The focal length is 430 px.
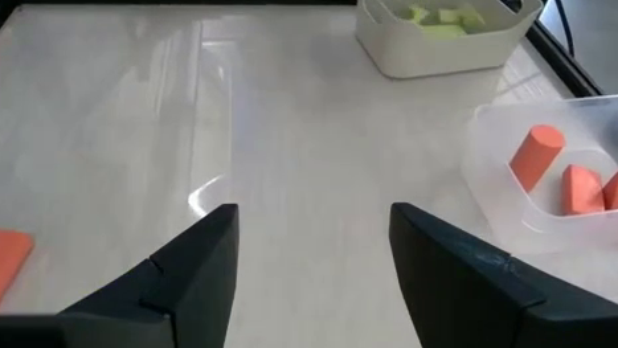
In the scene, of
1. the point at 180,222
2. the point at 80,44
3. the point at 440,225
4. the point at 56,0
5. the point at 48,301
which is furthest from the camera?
the point at 56,0

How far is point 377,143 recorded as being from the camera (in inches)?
17.59

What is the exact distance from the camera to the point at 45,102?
1.465ft

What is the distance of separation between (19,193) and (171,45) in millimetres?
259

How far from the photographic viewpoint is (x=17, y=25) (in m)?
0.538

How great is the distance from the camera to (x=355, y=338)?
0.317m

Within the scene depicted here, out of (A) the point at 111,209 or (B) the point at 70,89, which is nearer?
(A) the point at 111,209

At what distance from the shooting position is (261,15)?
1.964ft

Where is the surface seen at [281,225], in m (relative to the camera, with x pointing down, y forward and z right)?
(0.044, 0.372, -0.024)

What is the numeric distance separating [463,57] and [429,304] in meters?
0.482

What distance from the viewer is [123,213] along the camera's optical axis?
14.35 inches

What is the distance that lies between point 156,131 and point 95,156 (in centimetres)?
6.3

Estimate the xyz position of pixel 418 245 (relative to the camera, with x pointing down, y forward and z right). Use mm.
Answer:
(15, 93, 23)

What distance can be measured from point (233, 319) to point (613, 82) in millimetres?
2293

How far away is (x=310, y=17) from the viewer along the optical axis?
602 millimetres

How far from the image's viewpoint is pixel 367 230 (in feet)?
1.236

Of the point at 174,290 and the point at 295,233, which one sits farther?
the point at 295,233
